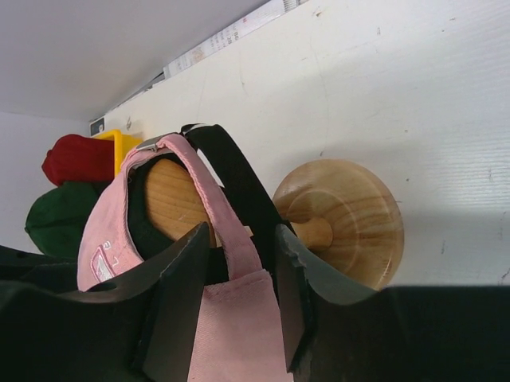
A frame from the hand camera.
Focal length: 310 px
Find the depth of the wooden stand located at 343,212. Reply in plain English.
The camera is 307 mm from the wooden stand located at 343,212.
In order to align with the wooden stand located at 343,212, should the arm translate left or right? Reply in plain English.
Right.
